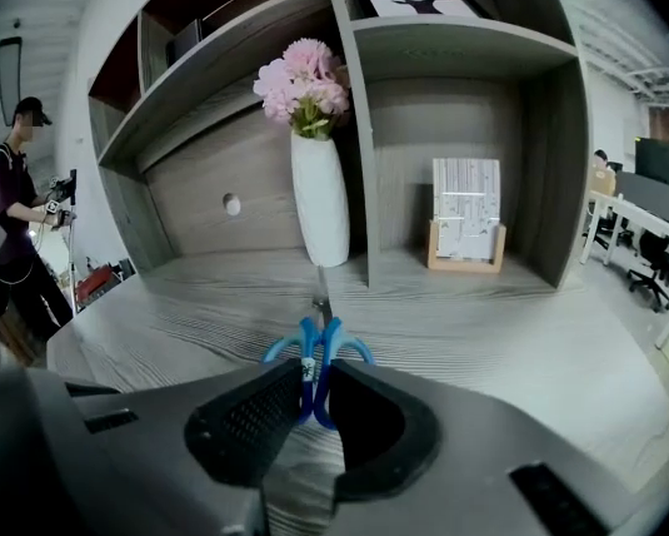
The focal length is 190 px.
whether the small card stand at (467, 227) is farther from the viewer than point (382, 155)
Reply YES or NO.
NO

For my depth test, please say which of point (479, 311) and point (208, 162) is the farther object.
point (208, 162)

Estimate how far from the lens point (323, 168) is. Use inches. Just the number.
8.8

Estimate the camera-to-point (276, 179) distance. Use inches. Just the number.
12.6

